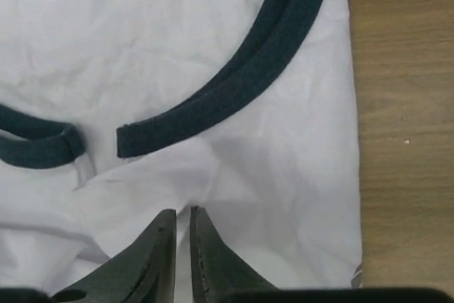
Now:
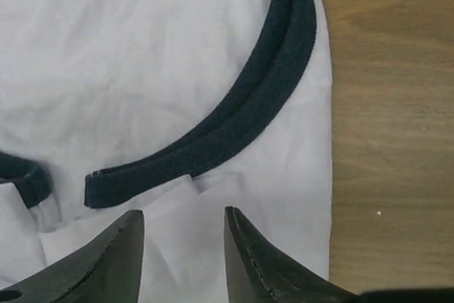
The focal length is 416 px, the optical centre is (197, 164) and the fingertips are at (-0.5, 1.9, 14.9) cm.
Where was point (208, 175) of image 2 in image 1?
[235, 117]
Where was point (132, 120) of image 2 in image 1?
[157, 73]
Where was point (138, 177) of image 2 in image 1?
[167, 125]
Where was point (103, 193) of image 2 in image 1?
[134, 142]
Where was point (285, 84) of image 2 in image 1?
[303, 20]
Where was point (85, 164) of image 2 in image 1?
[115, 120]
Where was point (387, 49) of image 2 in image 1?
out of view
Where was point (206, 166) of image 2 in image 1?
[231, 108]
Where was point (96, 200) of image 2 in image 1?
[129, 150]
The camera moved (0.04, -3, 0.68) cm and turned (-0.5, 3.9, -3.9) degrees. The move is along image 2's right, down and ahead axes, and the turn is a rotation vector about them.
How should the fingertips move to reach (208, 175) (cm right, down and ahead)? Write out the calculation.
In image 1: (235, 117)
Lens distortion: small
With the camera's turn undone = (235, 117) rotated by (0.5, -3.9, 3.9) degrees = (210, 115)
Shift in y = 115 - 175 = -60 px
Pixels from centre = 115 - 164 = -49 px
Depth = (focal length * move down - pixels from centre * move ahead) / shift = (416 * (-3) - (-49) * 0.68) / (-60) = (-1248 - (-33.32)) / (-60) = -1214.68 / (-60) = 20.2 cm
Right of the camera = (x - centre x) * depth / focal length = (208 - 197) * 20.2 / 416 = 0.5 cm
Down from the camera = (y - centre y) * depth / focal length = (175 - 164) * 20.2 / 416 = 0.5 cm
Offset = (right, down, depth) - fingertips = (0.5, 0.5, 20.2) - (-0.5, 1.9, 14.9) = (1.0, -1.4, 5.3) cm
Between the fingers? no
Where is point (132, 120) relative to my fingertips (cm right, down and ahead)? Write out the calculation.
In image 1: (157, 73)
Lens distortion: small
With the camera's turn undone = (157, 73) rotated by (0.5, -3.9, 3.9) degrees = (135, 65)
Shift in y = 65 - 120 = -55 px
Pixels from centre = 65 - 164 = -99 px
Depth = (focal length * move down - pixels from centre * move ahead) / shift = (416 * (-3) - (-99) * 0.68) / (-55) = (-1248 - (-67.32)) / (-55) = -1180.68 / (-55) = 21.5 cm
Right of the camera = (x - centre x) * depth / focal length = (132 - 197) * 21.5 / 416 = -3.4 cm
Down from the camera = (y - centre y) * depth / focal length = (120 - 164) * 21.5 / 416 = -2.3 cm
Offset = (right, down, depth) - fingertips = (-3.4, -2.3, 21.5) - (-0.5, 1.9, 14.9) = (-2.9, -4.2, 6.6) cm
Between the fingers? no
